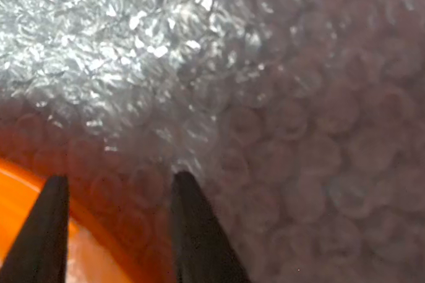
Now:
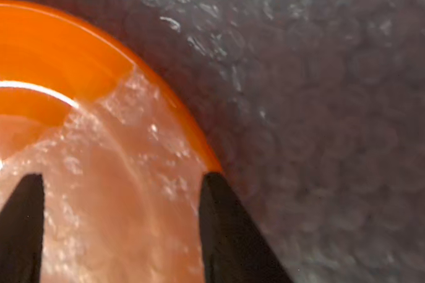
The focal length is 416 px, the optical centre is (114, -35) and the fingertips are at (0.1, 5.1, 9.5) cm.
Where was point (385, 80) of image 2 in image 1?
[376, 213]
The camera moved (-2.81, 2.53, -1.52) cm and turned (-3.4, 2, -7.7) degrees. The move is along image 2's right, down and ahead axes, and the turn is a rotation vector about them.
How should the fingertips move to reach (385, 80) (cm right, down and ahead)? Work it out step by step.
Same point in image 1: (376, 213)
Lens distortion: small
Without the rotation = (376, 213) rotated by (3.4, -2, 7.7) degrees = (316, 206)
Parallax in y = 206 - 80 = 126 px
Pixels from centre = 206 - (-35) = 241 px
Depth = (focal length · move down - pixels from centre · move ahead) / parallax = (416 · 2.53 - 241 · (-1.52)) / 126 = (1052.48 - (-366.32)) / 126 = 1418.8 / 126 = 11.3 cm
Right of the camera ≈ 7.4 cm
Down from the camera ≈ 2.9 cm
From the fingertips = (right, down, depth) - fingertips = (7.4, 2.9, 11.3) - (0.1, 5.1, 9.5) = (7.3, -2.2, 1.8) cm
Would the fingertips close on that exact spot? no
